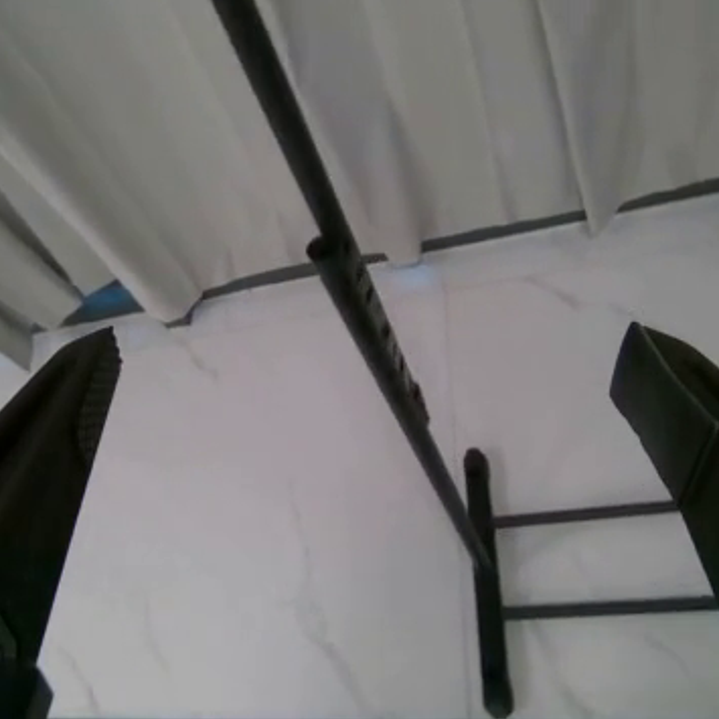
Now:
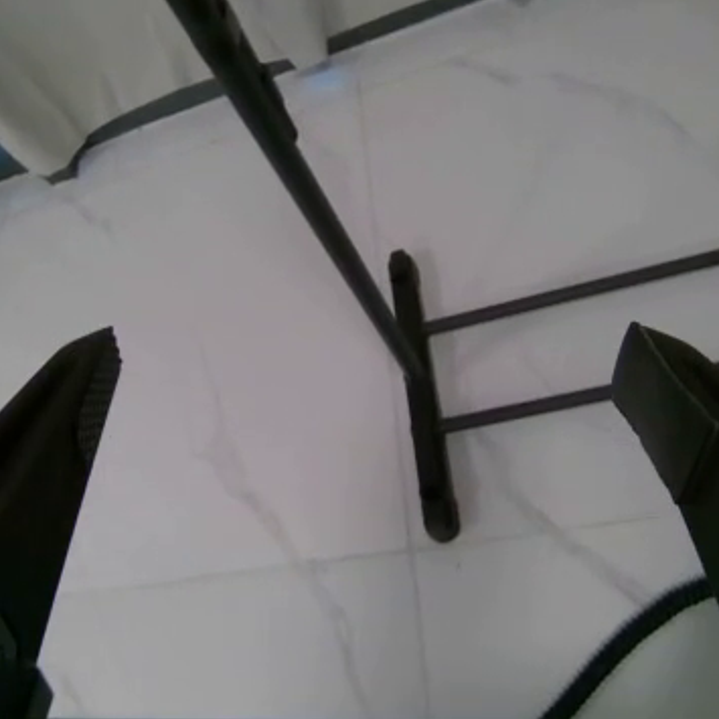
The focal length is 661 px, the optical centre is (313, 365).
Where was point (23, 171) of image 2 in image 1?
[142, 310]
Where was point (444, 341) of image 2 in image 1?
[509, 535]
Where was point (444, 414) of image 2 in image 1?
[505, 602]
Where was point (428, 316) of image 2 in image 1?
[496, 512]
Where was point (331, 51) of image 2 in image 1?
[422, 251]
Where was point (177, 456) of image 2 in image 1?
[267, 601]
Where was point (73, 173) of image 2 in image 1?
[188, 321]
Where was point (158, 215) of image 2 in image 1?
[262, 373]
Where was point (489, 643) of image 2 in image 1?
out of view
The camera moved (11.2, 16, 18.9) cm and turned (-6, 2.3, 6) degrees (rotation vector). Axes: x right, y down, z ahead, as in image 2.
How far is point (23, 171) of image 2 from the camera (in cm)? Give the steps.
In image 1: (142, 310)
Lens distortion: small
Without the rotation = (142, 310) rotated by (6, -2.3, -6) degrees = (102, 259)
Parallax in y = 259 − 171 = 88 px
Pixels from centre = 259 − 365 = -106 px
Depth = (focal length × move down − pixels from centre × move ahead) / parallax = (661 × 16 − (-106) × 18.9) / 88 = (10576 − (-2003.4)) / 88 = 12579.4 / 88 = 142.9 cm
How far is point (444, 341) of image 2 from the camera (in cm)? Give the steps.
In image 1: (509, 535)
Lens distortion: small
Without the rotation = (509, 535) rotated by (6, -2.3, -6) degrees = (490, 442)
Parallax in y = 442 − 341 = 101 px
Pixels from centre = 442 − 365 = 77 px
Depth = (focal length × move down − pixels from centre × move ahead) / parallax = (661 × 16 − 77 × 18.9) / 101 = (10576 − 1455.3) / 101 = 9120.7 / 101 = 90.3 cm
